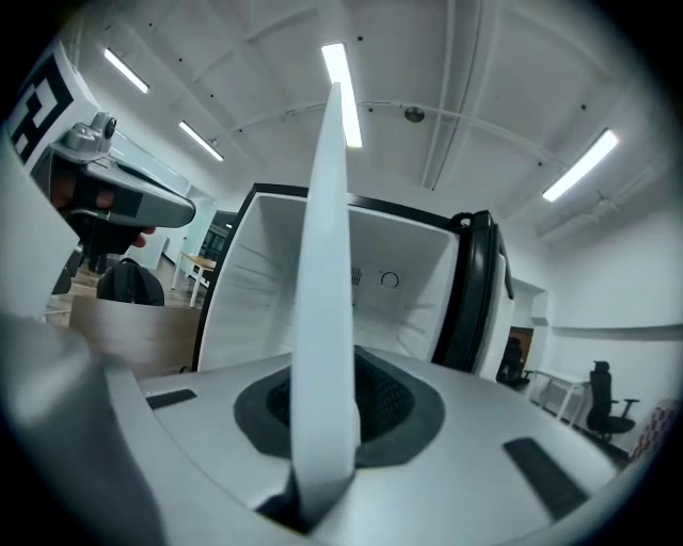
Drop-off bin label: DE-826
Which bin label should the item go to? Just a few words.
Bin DE-826
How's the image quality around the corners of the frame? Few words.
Dark, with heavy fisheye vignetting
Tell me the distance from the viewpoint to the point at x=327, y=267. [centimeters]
6.8 cm.
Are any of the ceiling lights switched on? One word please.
Yes
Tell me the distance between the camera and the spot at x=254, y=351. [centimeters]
36.4 cm.
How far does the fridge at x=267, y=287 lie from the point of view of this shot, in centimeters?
39.6 cm.
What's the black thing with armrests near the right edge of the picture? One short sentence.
It's a black office chair.
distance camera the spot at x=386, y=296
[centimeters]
40.3 cm.
